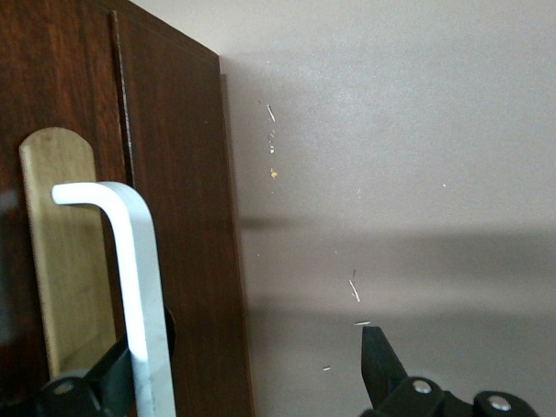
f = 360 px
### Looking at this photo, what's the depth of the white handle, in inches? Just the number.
4.8

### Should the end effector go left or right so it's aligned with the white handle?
left

